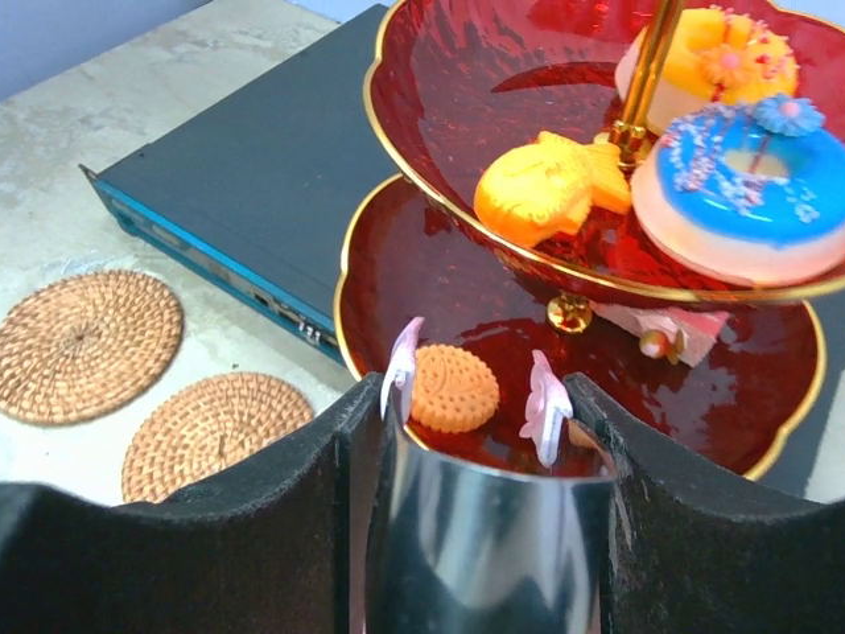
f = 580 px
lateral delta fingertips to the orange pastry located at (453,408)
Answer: 1 centimetre to the left
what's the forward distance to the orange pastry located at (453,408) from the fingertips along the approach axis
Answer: 5 centimetres
